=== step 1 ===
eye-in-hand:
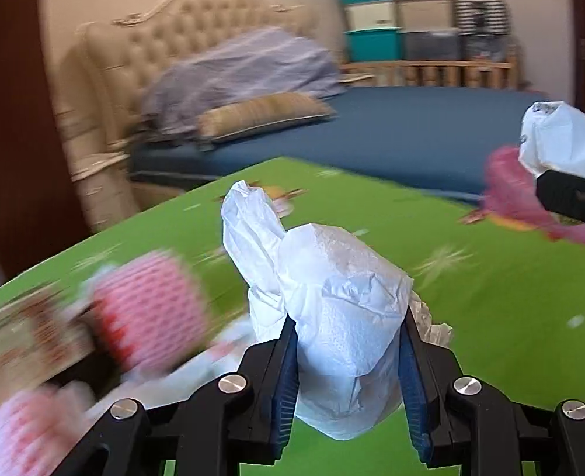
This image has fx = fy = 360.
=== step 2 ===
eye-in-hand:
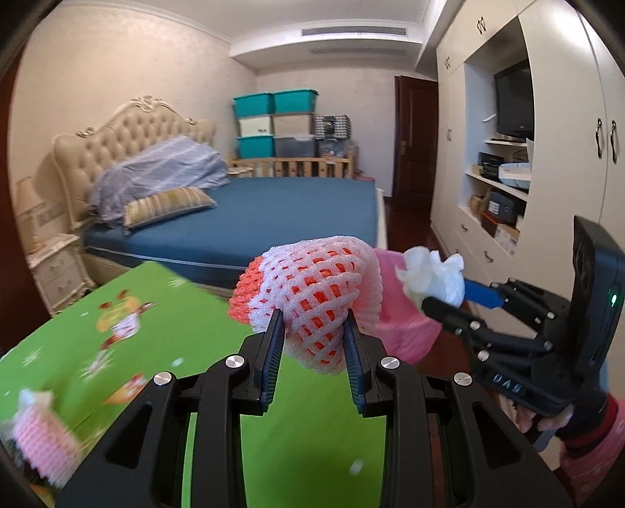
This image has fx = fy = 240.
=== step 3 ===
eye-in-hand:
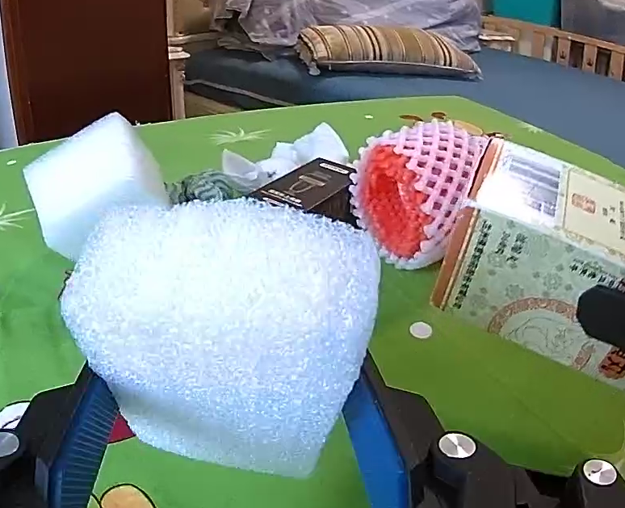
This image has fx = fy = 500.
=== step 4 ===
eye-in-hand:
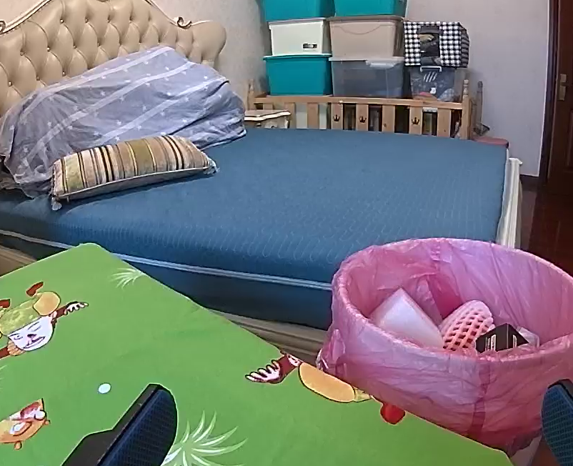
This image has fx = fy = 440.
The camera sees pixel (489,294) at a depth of 450 mm.
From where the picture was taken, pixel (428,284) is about 475 mm away.
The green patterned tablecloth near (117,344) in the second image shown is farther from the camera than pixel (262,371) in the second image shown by 172 mm.
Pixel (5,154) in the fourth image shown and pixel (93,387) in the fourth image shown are 1557 mm apart.
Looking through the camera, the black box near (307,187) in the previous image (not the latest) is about 292 mm away.
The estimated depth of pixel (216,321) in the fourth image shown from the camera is 383 mm.
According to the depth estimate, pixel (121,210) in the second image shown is 1146 mm from the camera.
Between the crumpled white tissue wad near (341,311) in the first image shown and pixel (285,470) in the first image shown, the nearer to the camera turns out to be the crumpled white tissue wad near (341,311) in the first image shown.
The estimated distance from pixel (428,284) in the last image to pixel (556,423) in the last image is 402 mm.
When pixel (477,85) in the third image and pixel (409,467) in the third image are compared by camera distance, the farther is pixel (477,85) in the third image.
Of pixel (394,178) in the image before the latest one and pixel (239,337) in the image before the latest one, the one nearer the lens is pixel (239,337) in the image before the latest one.
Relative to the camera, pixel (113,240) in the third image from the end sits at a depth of 1028 mm.
